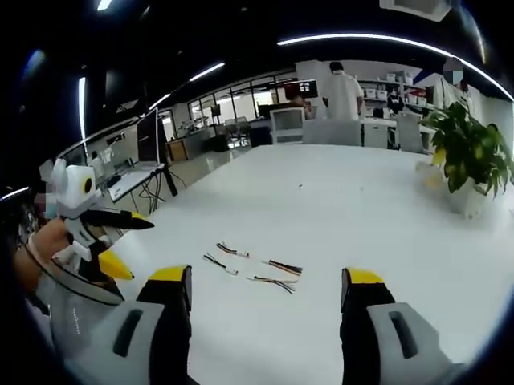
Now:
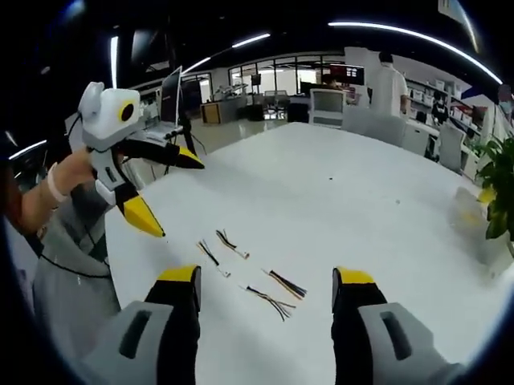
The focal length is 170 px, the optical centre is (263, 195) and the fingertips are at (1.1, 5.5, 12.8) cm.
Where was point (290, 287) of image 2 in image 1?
[288, 268]
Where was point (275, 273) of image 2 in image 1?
[273, 261]
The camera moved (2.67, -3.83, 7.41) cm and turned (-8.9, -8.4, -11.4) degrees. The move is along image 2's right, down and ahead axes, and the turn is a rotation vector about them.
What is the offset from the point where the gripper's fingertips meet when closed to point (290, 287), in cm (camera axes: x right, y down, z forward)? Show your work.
In image 1: (288, 268)
Lens distortion: too large to triangulate
Estimated depth ≈ 22.6 cm
Right of the camera ≈ 4.0 cm
Down from the camera ≈ 13.8 cm
Offset = (right, down, depth) - fingertips = (4.0, 13.8, 22.6) - (1.1, 5.5, 12.8) = (2.9, 8.3, 9.8) cm
Is that point where the fingertips would close? no
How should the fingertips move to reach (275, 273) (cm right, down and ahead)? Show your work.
In image 1: (273, 261)
Lens distortion: small
With the camera's turn undone = (273, 261) rotated by (8.9, 8.4, 11.4) degrees = (287, 236)
Disparity in y = 236 - 273 = -37 px
Pixels from centre = 236 - 195 = 41 px
Depth = (focal length * move down - pixels from centre * move ahead) / disparity = (170 * (-3.83) - 41 * 7.41) / (-37) = (-651.1 - 303.81) / (-37) = -954.91 / (-37) = 25.8 cm
Right of the camera ≈ 2.0 cm
Down from the camera ≈ 12.7 cm
Offset = (right, down, depth) - fingertips = (2.0, 12.7, 25.8) - (1.1, 5.5, 12.8) = (0.9, 7.2, 13.0) cm
Is that point where the fingertips would close? no
